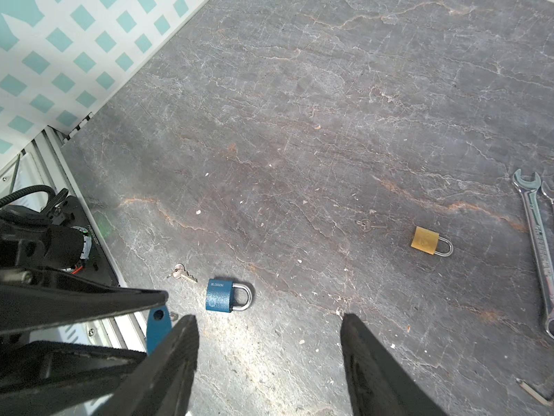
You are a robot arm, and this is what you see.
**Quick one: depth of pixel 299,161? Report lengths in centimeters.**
34.7 cm

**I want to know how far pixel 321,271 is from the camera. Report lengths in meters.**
0.304 m

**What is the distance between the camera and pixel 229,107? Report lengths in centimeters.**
40.1 cm

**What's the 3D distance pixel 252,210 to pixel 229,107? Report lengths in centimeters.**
18.4 cm

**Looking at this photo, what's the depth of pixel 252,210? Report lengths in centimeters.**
34.4 cm

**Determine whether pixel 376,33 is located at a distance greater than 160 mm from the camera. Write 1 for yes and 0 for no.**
1

